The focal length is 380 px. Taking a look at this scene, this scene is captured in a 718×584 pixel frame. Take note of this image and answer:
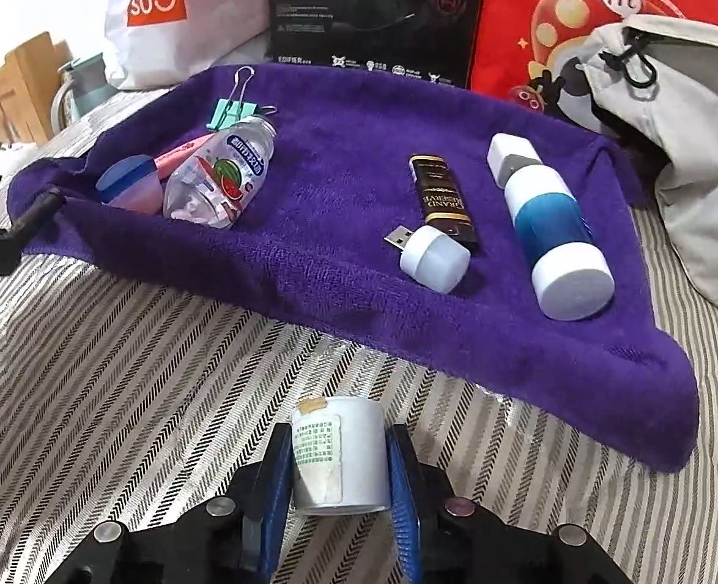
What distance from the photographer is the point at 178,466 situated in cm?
11.1

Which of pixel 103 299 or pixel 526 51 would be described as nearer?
pixel 103 299

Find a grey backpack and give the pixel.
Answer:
(712, 168)

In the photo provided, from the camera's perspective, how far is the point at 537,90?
25.9 cm

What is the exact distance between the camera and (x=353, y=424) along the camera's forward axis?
0.099 m

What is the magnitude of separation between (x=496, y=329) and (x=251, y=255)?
84mm

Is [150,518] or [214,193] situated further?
[214,193]

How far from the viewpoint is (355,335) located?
14.1cm

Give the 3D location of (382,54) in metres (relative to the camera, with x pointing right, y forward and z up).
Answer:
(0.025, 0.315, 0.233)

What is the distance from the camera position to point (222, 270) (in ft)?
0.454

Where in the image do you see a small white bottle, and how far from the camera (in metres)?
[340, 456], 0.093 metres

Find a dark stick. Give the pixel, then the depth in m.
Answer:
(443, 199), 0.186 m

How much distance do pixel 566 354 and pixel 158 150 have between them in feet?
0.934

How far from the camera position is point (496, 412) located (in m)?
0.130

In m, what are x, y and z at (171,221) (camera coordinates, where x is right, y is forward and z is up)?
(-0.075, 0.138, 0.031)

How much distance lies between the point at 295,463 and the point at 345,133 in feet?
0.731

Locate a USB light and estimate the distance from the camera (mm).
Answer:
(434, 257), 147 mm

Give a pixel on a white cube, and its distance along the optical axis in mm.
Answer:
(512,159), 200 mm

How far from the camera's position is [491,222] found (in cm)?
19.3

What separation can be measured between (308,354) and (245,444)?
0.139ft

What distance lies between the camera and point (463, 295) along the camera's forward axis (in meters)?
0.158

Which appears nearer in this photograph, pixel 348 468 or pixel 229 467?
pixel 348 468

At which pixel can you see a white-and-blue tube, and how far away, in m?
(553, 229), 0.144 m
